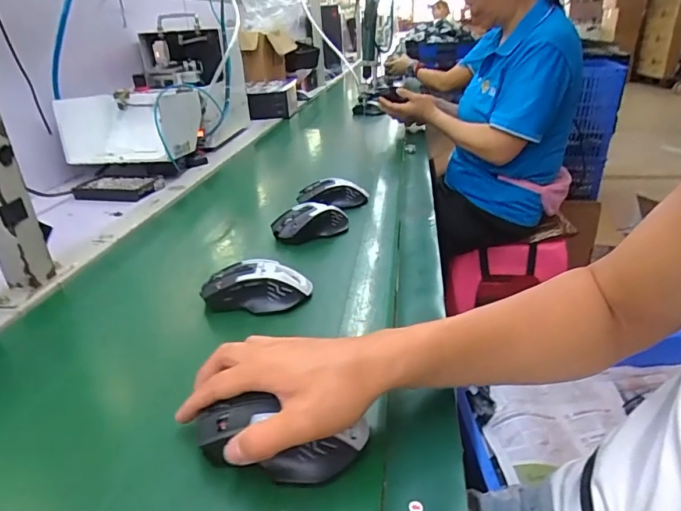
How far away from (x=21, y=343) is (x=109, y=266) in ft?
0.532

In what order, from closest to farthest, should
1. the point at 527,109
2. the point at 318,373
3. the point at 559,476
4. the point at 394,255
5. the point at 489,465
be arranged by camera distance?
the point at 318,373, the point at 559,476, the point at 394,255, the point at 489,465, the point at 527,109

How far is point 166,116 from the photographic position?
1.003 meters

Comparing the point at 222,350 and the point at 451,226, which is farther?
the point at 451,226

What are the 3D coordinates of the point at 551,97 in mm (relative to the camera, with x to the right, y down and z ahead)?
(448, -335, 992)

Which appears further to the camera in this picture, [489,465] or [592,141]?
[592,141]

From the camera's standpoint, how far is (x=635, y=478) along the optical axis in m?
0.358

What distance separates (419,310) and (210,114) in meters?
0.848

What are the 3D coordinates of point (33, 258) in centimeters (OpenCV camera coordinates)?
(-35.8, 0.4, 54.5)

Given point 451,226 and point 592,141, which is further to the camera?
point 592,141

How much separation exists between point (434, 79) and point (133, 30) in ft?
4.137

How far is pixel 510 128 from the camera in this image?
1043mm

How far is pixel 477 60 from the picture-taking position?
6.194ft

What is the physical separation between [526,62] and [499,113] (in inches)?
4.55

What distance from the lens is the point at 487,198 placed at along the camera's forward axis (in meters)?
1.163

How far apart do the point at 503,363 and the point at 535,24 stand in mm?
924

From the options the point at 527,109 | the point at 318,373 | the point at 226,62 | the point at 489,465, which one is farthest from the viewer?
the point at 226,62

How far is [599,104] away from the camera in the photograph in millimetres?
2056

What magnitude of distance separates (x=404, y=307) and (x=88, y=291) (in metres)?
0.395

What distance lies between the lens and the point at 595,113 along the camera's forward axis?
6.758ft

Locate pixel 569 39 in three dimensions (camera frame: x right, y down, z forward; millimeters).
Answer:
(465, -439, 950)

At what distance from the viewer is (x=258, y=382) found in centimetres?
30.8

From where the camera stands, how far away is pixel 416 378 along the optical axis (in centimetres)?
31.7
